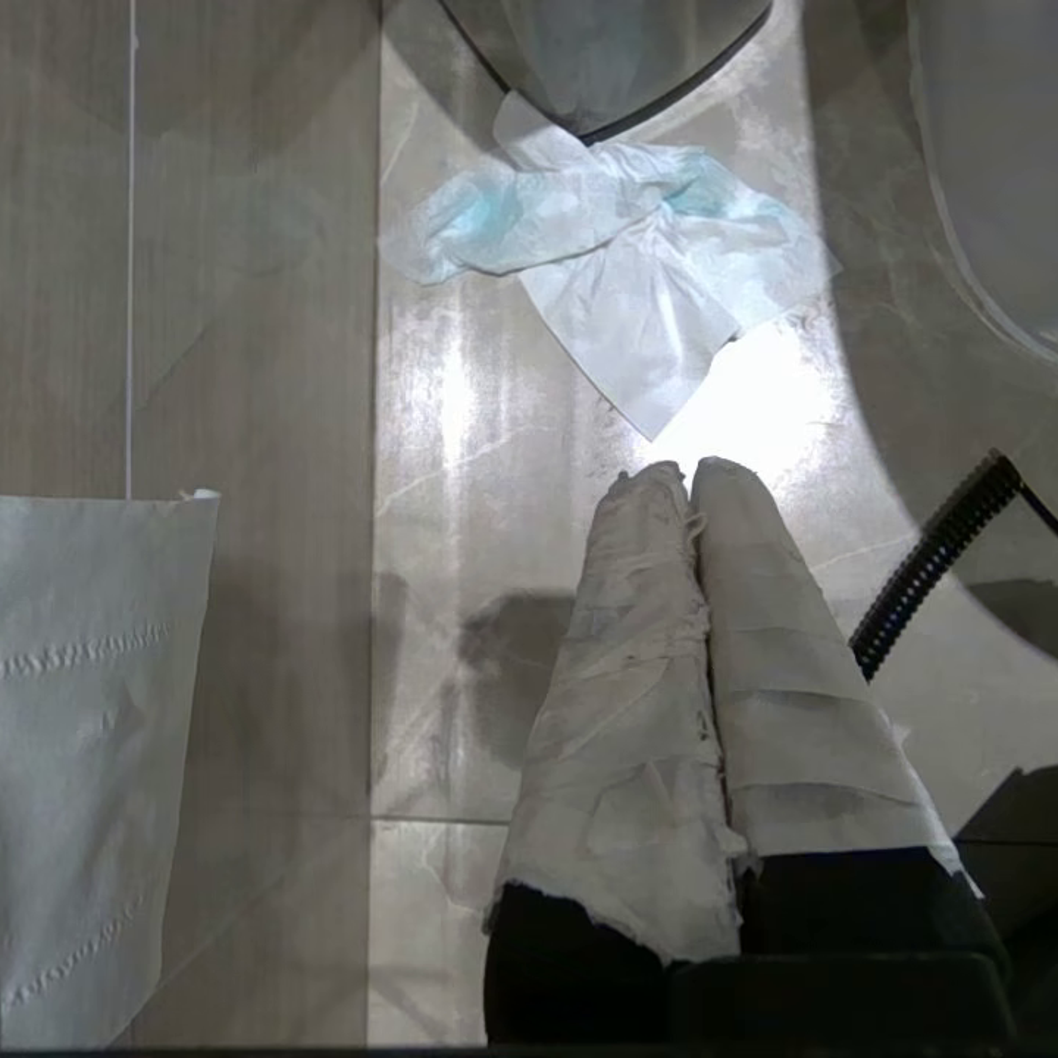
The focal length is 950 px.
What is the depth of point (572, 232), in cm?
59.1
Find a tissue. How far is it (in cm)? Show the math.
Position in the image: (661, 259)
Opposite edges: (554, 334), (680, 147)
Span in pixels = √((680 - 554)² + (334 - 147)²) = 225 px
True span ≈ 13.9 cm
Depth = focal length × true span / span in pixels = 950 × 13.9 / 225 = 58.7 cm
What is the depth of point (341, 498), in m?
0.549
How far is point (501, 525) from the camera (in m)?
0.606
